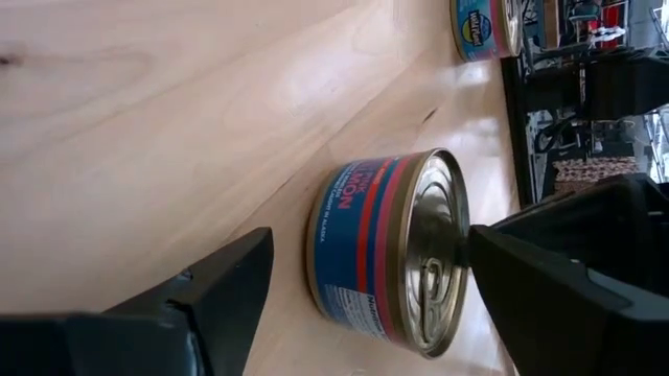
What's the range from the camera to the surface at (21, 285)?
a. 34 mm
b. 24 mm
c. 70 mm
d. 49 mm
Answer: c
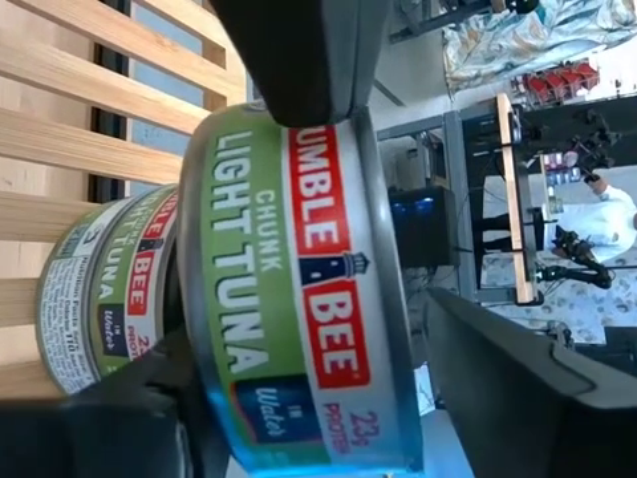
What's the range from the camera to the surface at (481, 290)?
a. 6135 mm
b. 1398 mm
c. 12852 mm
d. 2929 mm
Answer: d
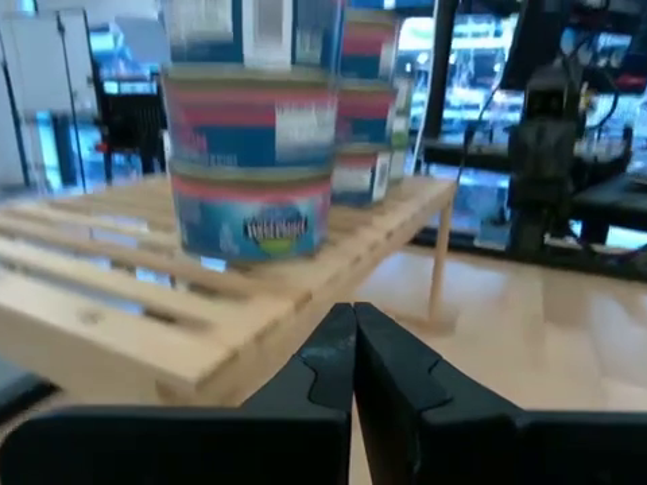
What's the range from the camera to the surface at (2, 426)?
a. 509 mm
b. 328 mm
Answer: b
